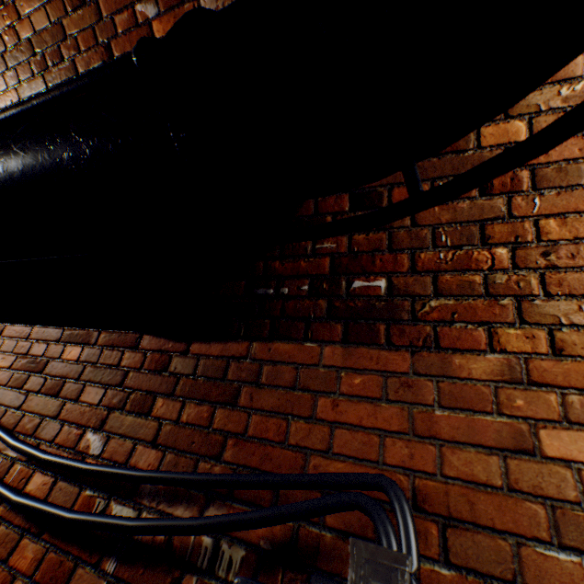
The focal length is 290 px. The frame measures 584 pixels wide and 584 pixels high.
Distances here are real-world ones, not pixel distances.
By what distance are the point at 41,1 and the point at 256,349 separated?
238 centimetres

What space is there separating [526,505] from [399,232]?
2.92 ft

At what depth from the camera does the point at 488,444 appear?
83 centimetres

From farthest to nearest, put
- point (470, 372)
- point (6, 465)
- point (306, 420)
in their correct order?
1. point (6, 465)
2. point (306, 420)
3. point (470, 372)

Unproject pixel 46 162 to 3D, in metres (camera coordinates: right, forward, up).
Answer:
(-0.85, 1.02, 0.45)

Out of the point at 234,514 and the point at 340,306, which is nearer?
the point at 234,514

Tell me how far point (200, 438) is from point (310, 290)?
28.1 inches

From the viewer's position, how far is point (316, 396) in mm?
1055

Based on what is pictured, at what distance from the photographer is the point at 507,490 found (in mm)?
765

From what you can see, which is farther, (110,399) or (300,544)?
(110,399)

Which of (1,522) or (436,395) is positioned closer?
(436,395)

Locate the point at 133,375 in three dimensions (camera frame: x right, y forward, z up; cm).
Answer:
(-75, 139, -40)

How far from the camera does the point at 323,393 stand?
106cm

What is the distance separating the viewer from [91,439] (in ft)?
4.19

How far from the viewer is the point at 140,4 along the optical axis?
5.03 feet

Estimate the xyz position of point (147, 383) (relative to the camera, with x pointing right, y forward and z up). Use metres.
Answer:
(-0.66, 1.34, -0.42)

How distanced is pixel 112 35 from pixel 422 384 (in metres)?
2.35

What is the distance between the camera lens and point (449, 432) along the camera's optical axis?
871mm

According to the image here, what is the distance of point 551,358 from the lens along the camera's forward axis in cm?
87

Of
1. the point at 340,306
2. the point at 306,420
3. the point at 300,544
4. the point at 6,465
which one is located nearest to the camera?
the point at 300,544

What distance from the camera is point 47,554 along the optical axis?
103 centimetres

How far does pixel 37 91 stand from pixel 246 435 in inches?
102

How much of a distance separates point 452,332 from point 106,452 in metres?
1.42
